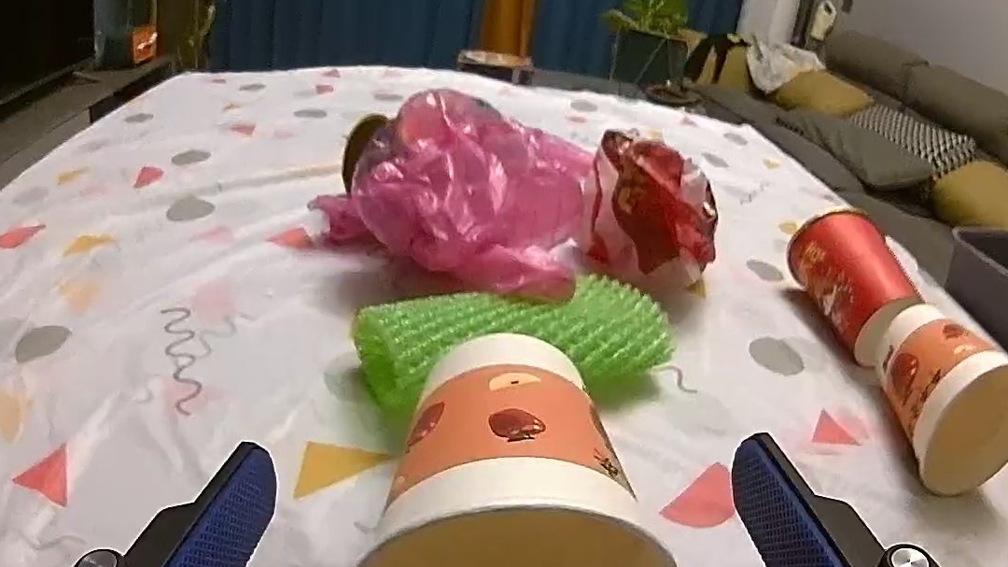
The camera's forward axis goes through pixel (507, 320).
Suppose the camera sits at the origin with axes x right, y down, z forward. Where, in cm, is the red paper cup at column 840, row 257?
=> 19.4, -1.9, 28.8
